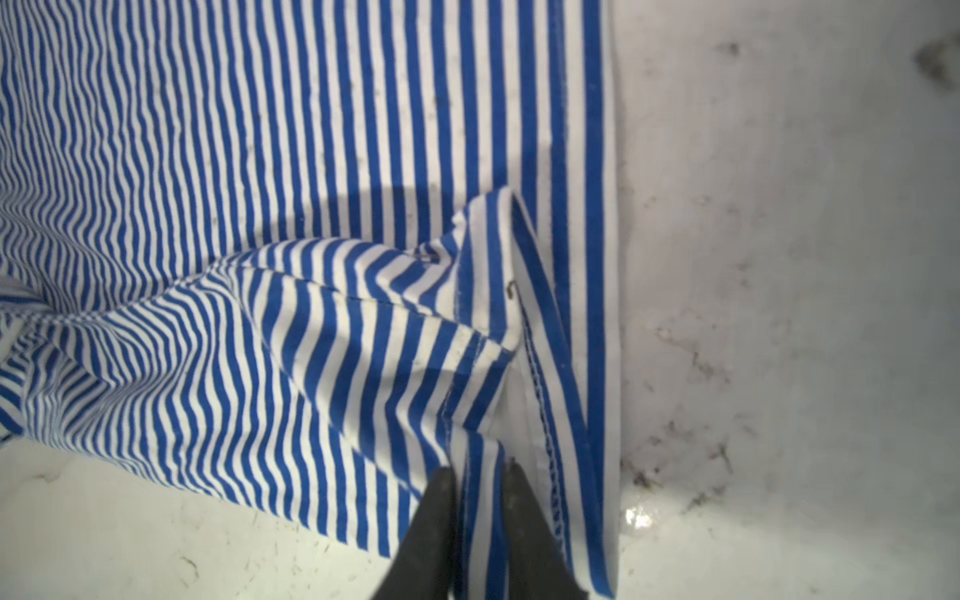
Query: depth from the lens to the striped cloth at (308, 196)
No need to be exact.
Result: 0.13 m.
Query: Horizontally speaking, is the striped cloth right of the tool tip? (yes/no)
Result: No.
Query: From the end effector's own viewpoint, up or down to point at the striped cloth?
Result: Up.
